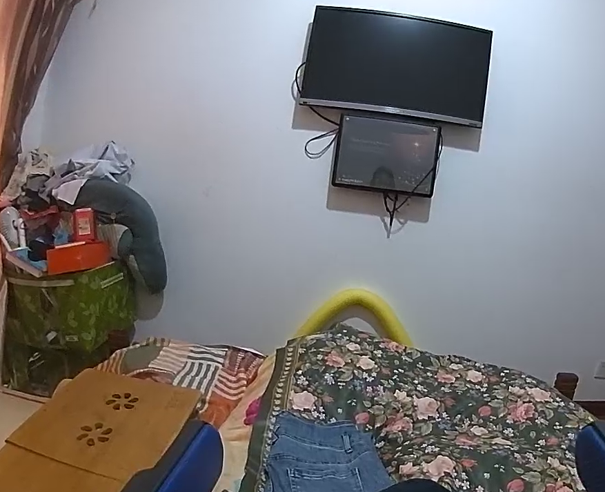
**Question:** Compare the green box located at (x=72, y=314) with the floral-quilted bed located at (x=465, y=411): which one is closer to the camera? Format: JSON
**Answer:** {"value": "floral-quilted bed"}

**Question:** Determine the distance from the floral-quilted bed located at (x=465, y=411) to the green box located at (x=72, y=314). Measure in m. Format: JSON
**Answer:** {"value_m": 1.35}

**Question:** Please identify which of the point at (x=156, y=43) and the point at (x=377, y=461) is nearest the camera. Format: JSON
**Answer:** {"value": "point at (x=377, y=461)"}

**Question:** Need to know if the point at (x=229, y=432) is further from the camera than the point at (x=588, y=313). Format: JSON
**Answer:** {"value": false}

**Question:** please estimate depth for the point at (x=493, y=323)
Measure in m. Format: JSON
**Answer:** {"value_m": 1.67}

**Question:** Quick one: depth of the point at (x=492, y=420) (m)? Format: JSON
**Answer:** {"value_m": 0.73}

